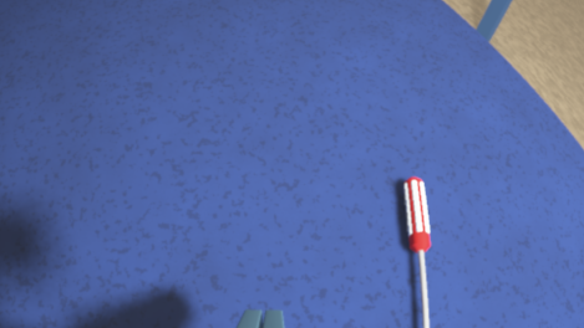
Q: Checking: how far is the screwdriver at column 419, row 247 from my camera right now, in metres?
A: Approximately 0.193m.
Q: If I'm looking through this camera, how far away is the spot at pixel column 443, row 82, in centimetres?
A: 29.2cm or so.
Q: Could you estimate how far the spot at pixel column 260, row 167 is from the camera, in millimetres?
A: 224mm or so.
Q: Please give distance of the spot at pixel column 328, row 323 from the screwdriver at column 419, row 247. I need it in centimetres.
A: Looks like 6.6cm.
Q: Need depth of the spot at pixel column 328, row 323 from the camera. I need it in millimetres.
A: It's about 174mm away.
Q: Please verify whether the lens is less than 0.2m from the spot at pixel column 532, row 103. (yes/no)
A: No
